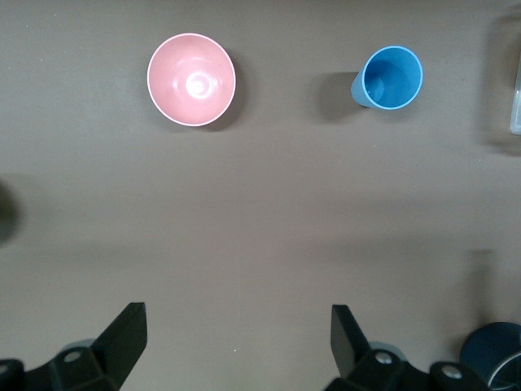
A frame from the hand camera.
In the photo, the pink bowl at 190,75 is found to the left of the gripper.
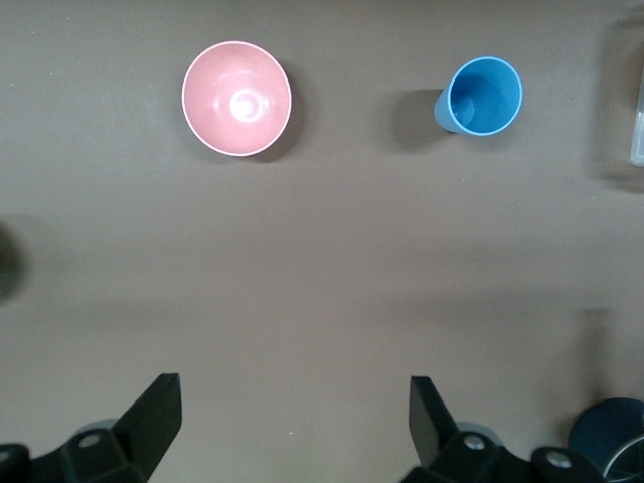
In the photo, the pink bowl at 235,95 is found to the left of the gripper.
